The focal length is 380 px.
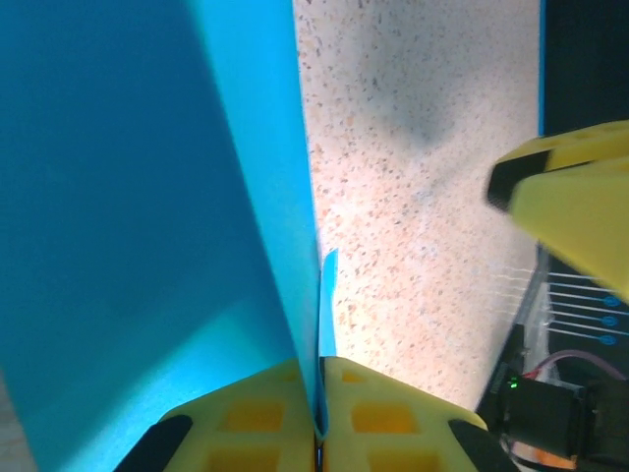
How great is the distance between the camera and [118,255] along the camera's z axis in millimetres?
87

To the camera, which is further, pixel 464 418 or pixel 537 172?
pixel 537 172

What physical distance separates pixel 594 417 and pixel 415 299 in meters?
0.246

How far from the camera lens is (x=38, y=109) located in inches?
2.86

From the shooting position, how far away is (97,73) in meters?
0.080

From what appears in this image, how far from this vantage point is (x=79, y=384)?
0.271ft

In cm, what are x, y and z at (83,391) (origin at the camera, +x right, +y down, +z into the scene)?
(-5.1, 3.4, 8.3)

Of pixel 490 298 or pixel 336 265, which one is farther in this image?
pixel 490 298

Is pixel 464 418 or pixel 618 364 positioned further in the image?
pixel 618 364

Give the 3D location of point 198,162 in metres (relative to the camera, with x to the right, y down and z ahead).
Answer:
(-0.030, -0.019, 0.099)

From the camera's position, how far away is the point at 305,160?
0.136 metres

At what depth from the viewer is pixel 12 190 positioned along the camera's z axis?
0.232 ft

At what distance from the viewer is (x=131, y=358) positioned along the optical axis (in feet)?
0.299

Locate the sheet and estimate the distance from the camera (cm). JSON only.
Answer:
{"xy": [148, 197], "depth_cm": 9.1}

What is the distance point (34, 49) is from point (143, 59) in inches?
0.83

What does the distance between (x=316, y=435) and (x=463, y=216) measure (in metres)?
0.243

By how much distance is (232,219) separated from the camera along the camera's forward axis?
0.109 meters

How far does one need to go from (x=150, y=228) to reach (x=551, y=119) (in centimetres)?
58.0
